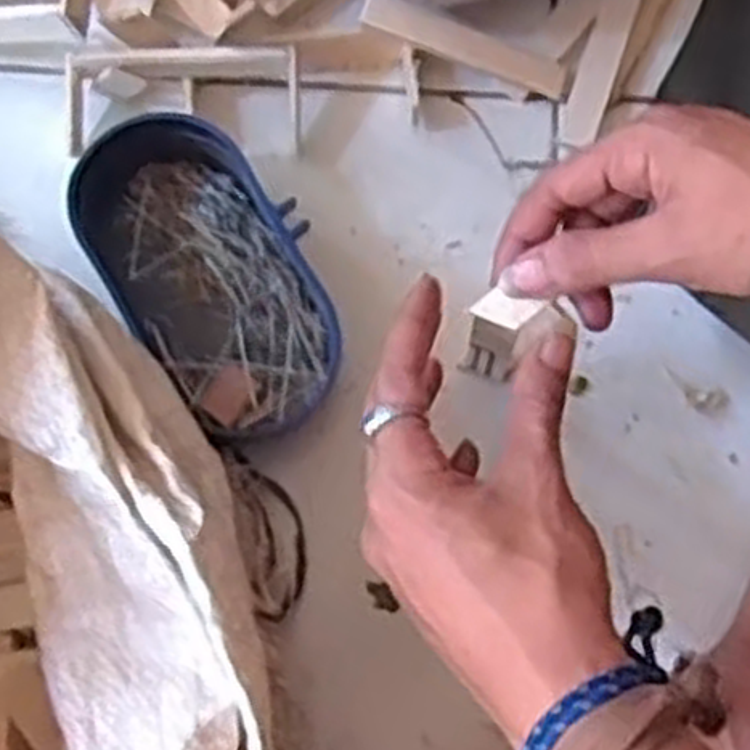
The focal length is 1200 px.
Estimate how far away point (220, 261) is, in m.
0.53
